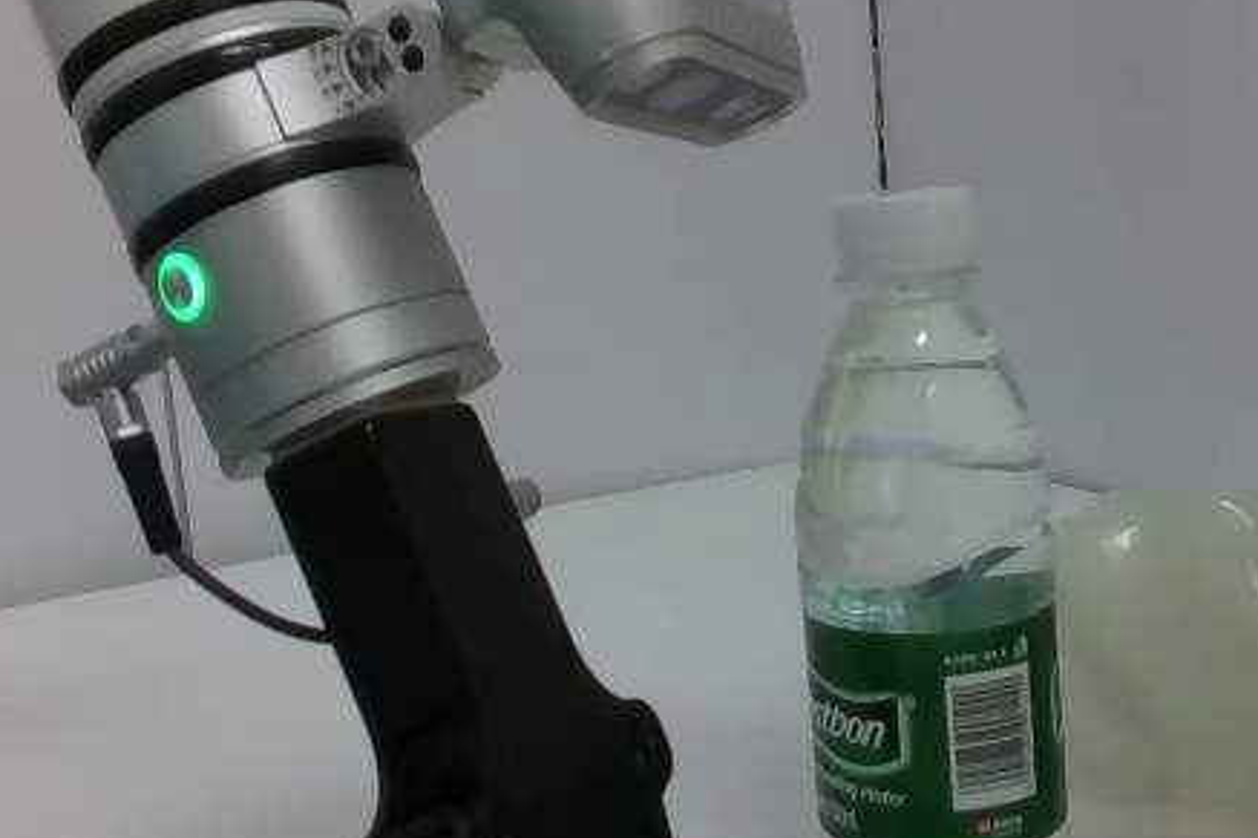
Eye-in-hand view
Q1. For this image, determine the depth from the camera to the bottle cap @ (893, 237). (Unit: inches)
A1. Roughly 15.4in

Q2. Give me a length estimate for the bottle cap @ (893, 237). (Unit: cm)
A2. Roughly 3.2cm

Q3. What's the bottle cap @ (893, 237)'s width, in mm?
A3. Roughly 19mm

